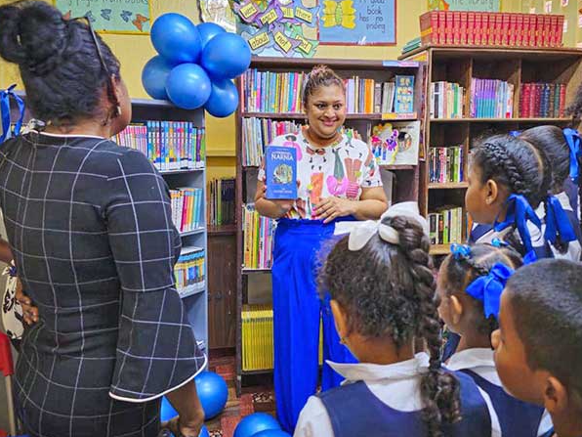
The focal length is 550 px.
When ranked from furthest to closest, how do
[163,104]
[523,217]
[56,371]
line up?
[163,104] > [523,217] > [56,371]

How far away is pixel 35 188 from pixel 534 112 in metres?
3.48

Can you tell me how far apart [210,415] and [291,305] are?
82cm

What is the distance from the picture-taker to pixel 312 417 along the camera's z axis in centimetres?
90

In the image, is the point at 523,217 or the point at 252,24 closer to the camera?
the point at 523,217

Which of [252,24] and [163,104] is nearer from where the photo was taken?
[163,104]

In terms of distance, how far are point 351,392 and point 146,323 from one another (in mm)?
402

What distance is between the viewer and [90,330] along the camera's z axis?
1079mm

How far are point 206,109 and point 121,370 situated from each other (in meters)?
2.08

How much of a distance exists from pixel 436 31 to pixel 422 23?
0.62 ft

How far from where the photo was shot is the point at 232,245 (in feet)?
12.0

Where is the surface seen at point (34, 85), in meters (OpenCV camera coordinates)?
(-0.47, -0.25, 1.04)

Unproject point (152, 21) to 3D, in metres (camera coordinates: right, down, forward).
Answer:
(-1.00, -1.43, 4.03)

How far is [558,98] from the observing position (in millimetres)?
3677

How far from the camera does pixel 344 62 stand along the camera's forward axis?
127 inches

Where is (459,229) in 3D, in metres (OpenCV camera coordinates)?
(1.18, 0.08, 3.76)

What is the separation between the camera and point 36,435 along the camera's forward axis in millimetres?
1120

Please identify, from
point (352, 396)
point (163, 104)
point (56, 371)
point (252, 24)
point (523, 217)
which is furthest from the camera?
point (252, 24)

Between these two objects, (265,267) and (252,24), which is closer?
(265,267)

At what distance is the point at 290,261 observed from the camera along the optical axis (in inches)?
97.9

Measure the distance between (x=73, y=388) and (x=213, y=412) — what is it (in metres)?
1.88

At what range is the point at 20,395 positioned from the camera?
115cm

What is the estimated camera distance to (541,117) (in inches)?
144
